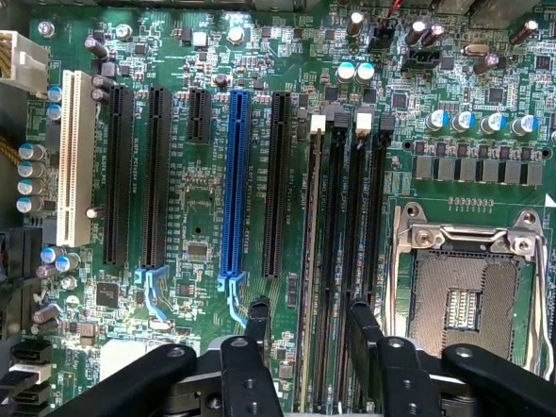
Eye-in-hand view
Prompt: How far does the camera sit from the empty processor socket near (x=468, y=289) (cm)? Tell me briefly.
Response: Roughly 18.1 cm.

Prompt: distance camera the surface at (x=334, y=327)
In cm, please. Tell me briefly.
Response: Close to 18.6 cm.

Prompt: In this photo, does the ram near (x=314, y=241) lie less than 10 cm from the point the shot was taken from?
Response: No.

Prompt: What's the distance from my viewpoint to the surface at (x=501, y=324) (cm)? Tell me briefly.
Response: That's 18.1 cm.

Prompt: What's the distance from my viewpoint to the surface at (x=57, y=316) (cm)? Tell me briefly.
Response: The surface at (x=57, y=316) sits about 19.8 cm away.

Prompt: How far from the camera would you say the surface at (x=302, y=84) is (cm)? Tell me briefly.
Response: Depth: 18.5 cm.

